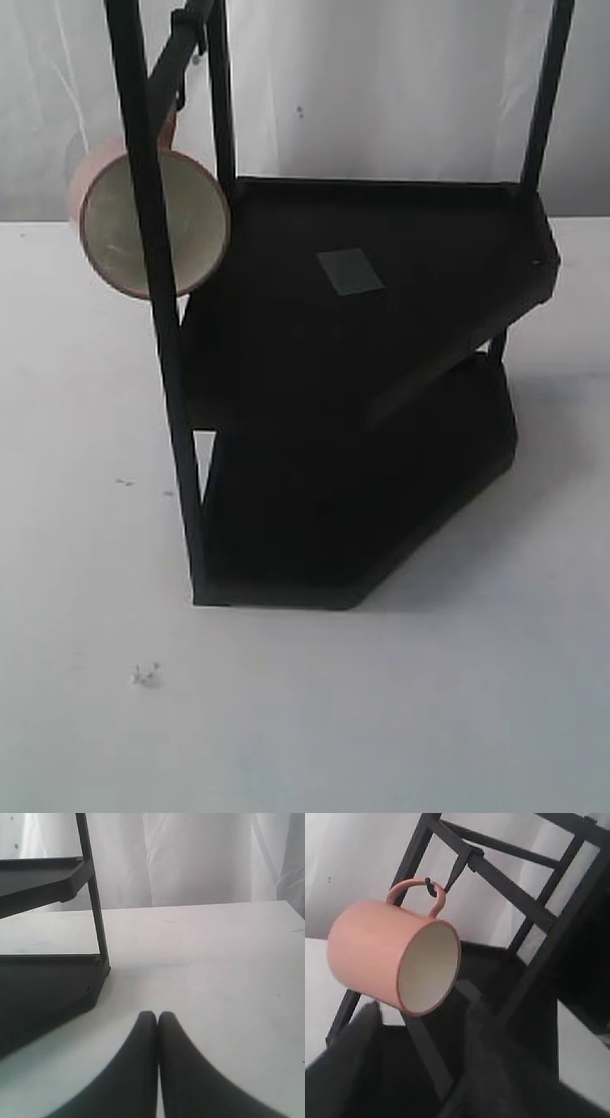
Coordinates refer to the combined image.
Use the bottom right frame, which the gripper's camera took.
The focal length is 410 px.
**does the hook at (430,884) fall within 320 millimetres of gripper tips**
yes

